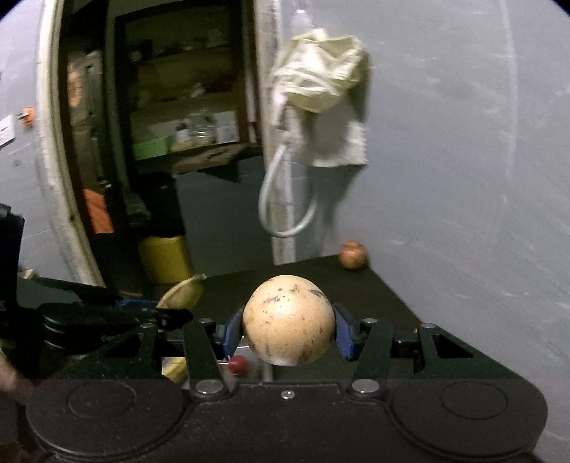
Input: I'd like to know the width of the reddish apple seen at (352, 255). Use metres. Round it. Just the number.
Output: 0.07
